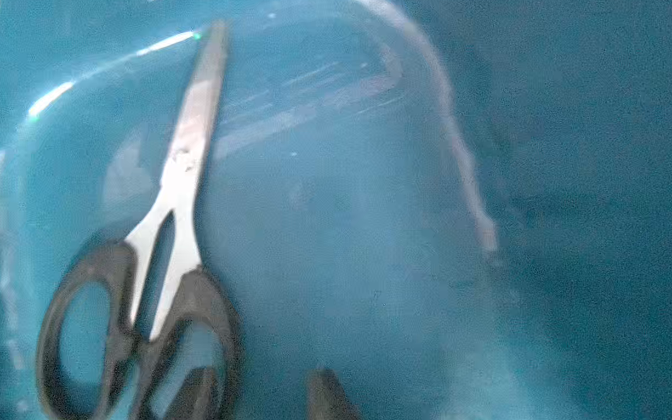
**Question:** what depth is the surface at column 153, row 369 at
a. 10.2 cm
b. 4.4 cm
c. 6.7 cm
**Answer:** a. 10.2 cm

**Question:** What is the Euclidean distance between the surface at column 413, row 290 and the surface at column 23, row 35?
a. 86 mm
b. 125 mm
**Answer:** b. 125 mm

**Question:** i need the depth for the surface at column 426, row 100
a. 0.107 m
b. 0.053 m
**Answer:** a. 0.107 m

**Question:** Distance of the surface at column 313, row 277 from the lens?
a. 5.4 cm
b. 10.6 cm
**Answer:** b. 10.6 cm

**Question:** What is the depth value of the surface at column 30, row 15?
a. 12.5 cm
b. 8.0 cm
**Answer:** b. 8.0 cm

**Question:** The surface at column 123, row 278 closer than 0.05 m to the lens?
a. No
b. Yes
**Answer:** a. No

